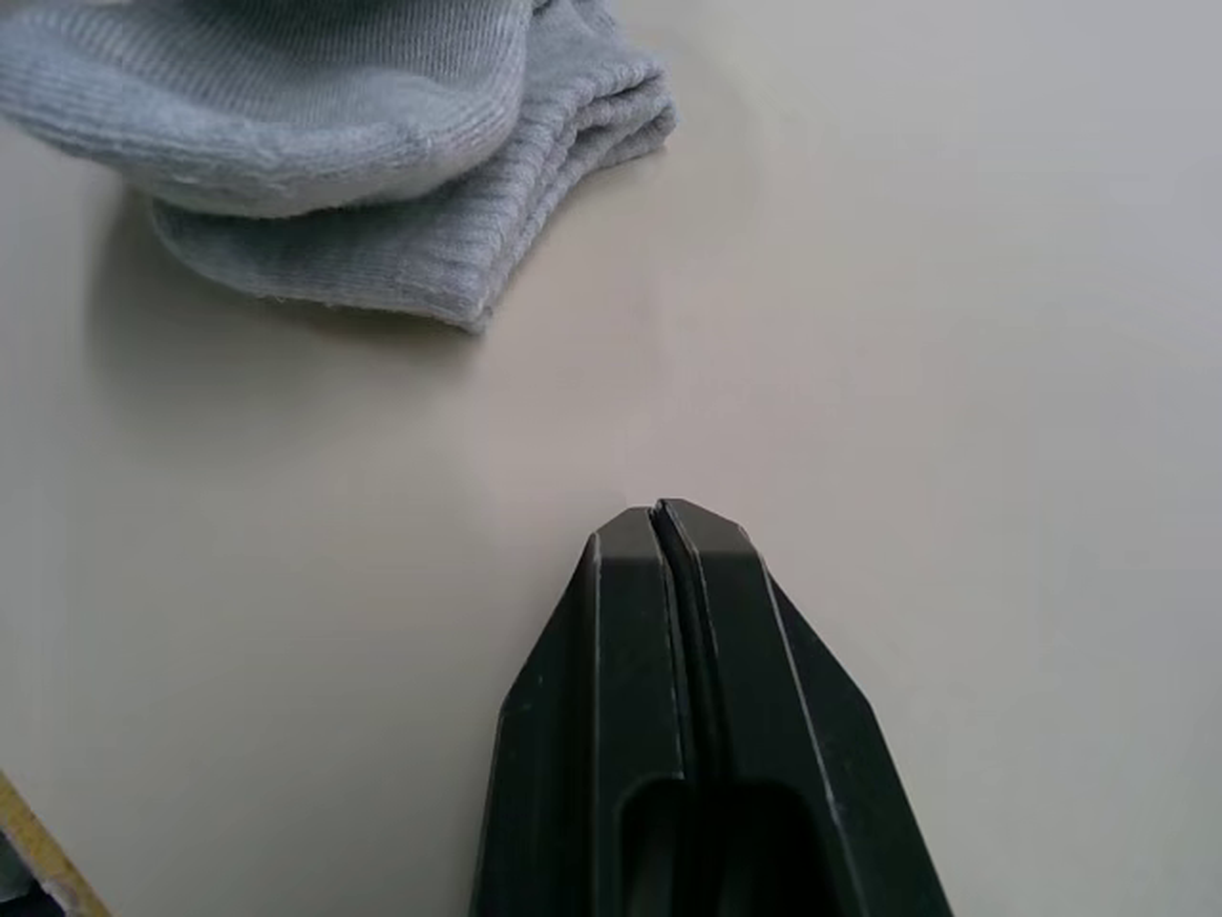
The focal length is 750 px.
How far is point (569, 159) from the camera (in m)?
0.135
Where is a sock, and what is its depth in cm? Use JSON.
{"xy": [434, 256], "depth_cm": 11.3}
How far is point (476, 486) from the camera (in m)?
0.112
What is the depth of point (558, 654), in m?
0.068
